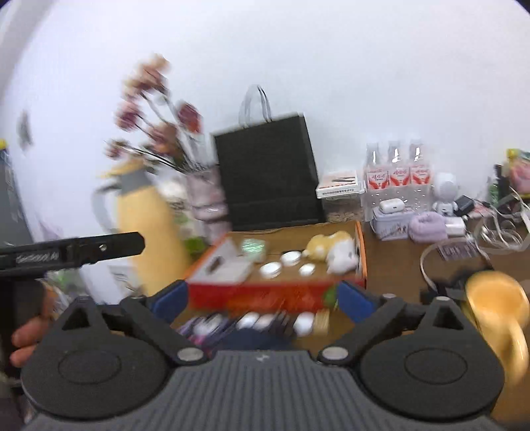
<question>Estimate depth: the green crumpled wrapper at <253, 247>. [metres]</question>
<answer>0.571</answer>
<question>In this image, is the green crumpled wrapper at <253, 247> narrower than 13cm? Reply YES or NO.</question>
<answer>YES.</answer>
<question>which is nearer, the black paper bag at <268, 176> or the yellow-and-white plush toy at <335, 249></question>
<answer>yellow-and-white plush toy</answer>
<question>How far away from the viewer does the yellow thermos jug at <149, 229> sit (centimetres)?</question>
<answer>47.3</answer>
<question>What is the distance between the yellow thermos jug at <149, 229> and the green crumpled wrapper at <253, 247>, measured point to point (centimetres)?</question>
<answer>23.9</answer>
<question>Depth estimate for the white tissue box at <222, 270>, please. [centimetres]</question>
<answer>52.5</answer>
